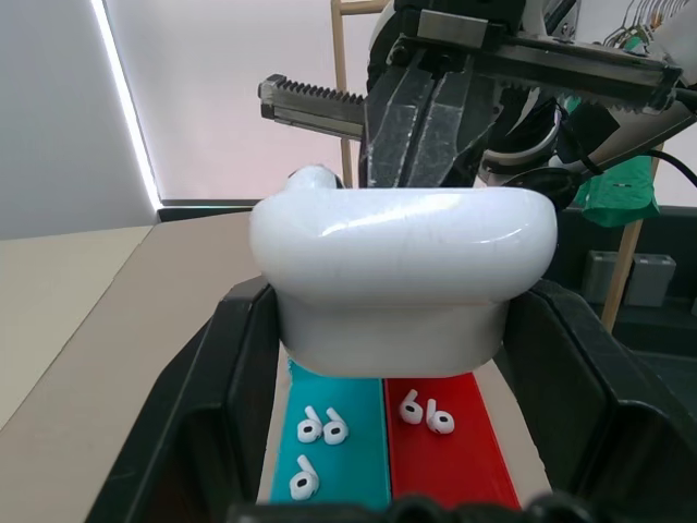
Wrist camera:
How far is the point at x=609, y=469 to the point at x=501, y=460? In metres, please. 0.224 metres
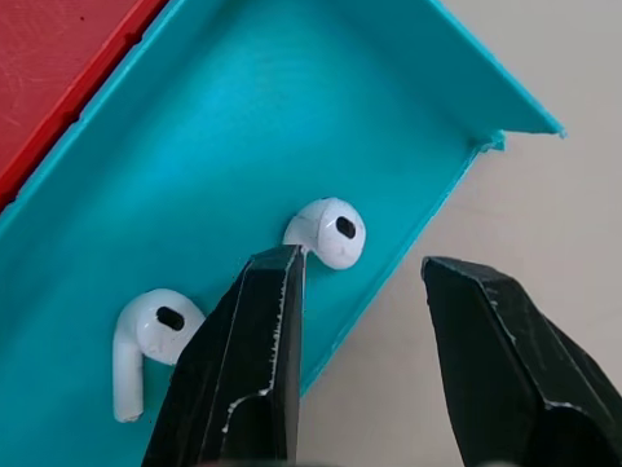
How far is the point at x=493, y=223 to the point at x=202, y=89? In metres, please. 0.086 metres
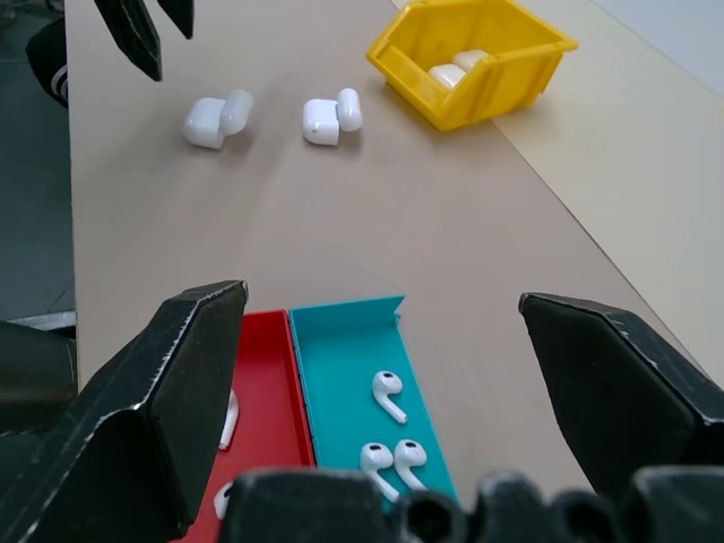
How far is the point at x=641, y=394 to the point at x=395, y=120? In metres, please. 0.403 metres
